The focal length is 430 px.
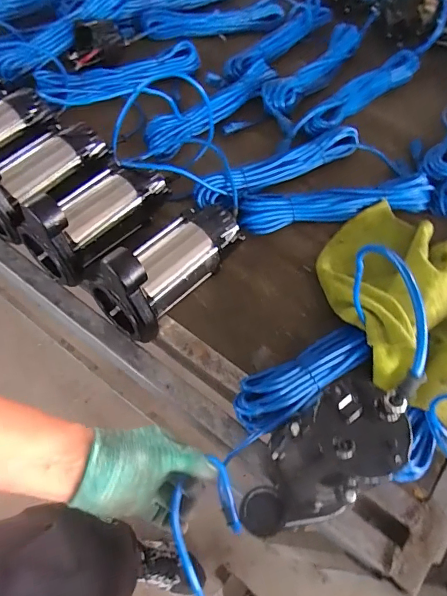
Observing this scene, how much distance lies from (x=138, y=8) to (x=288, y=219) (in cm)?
74.6

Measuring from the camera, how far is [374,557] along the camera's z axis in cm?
52.8

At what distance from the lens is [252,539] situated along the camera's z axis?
1187mm

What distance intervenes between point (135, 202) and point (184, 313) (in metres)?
0.20

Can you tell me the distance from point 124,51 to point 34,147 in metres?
0.42

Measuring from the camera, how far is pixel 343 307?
638 mm

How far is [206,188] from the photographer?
0.75 m

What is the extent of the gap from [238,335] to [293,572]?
0.88 m

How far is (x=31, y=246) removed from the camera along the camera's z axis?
0.66 m

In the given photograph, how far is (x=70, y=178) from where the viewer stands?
767 millimetres

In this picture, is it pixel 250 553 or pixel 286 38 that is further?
pixel 250 553

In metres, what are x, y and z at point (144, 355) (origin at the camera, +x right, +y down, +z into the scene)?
(-0.120, 0.087, 0.646)

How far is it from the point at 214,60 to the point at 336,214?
62.8 cm

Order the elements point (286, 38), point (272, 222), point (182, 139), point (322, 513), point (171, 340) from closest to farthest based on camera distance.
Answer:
point (322, 513) < point (171, 340) < point (272, 222) < point (182, 139) < point (286, 38)

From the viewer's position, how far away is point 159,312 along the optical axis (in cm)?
63.9

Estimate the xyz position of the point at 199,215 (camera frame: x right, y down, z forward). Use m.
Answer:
(-0.039, -0.131, 0.677)

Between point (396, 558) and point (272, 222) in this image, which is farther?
point (272, 222)

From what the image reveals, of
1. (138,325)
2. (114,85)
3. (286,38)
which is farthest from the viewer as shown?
(286,38)

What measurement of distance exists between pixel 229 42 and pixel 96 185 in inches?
25.78

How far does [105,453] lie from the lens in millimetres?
396

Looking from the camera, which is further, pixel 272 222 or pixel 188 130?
pixel 188 130

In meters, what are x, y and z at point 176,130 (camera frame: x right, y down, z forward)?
(-0.093, -0.332, 0.848)

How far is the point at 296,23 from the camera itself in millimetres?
1062
